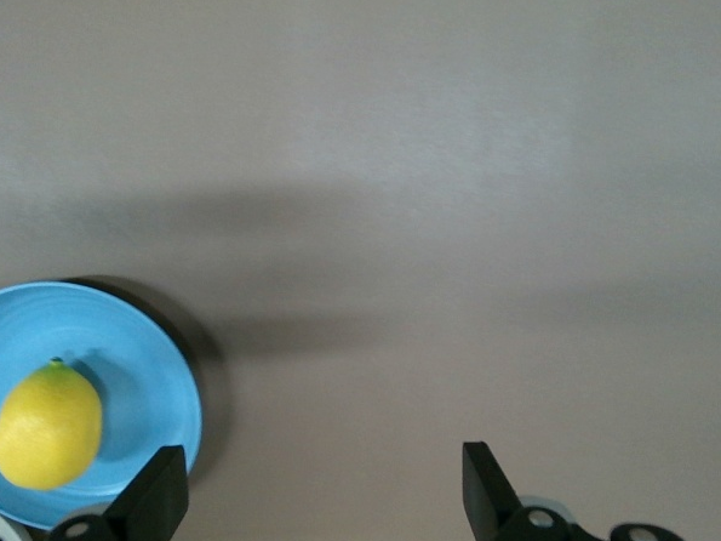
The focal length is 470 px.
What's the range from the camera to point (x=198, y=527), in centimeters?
about 38.9 cm
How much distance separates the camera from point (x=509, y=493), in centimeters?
about 11.6 cm
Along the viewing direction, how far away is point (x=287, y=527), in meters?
about 0.391 m
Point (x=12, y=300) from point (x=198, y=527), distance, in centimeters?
about 23.3 cm
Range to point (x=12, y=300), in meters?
about 0.332 m
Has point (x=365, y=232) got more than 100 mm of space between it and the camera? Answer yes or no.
yes
